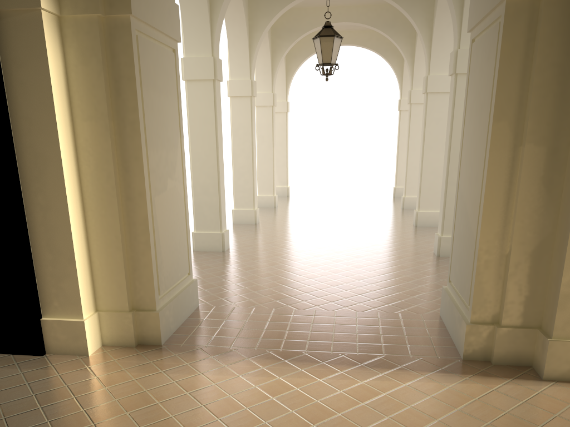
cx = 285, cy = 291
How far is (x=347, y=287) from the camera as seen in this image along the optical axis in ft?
26.9

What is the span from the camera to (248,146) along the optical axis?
13938 mm

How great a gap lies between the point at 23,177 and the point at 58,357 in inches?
79.4

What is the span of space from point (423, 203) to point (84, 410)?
11.5 meters

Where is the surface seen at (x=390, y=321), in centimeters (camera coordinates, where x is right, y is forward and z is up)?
(143, 663, -41)

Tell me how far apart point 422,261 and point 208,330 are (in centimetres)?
530

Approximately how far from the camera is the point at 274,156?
1780 cm

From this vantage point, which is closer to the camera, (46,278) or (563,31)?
(563,31)

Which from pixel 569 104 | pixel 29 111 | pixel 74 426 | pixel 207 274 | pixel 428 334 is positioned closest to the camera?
pixel 74 426

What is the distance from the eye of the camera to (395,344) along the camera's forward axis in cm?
585

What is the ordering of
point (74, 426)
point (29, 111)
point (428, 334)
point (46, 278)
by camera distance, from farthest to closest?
point (428, 334), point (46, 278), point (29, 111), point (74, 426)

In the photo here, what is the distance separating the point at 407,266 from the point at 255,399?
575 centimetres

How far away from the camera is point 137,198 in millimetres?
5442

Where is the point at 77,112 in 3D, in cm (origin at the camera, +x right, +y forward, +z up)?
(-220, 515, 190)

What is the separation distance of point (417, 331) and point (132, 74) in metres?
4.46

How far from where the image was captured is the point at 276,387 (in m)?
4.85

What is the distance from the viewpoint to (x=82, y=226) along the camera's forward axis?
5.43 metres

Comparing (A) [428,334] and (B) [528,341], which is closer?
(B) [528,341]

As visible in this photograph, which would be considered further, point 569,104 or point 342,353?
point 342,353

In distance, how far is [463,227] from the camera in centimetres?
579

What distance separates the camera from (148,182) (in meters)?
5.53

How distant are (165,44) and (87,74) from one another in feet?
4.07

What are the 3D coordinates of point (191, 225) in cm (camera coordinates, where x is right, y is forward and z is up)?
(-276, 1441, 194)
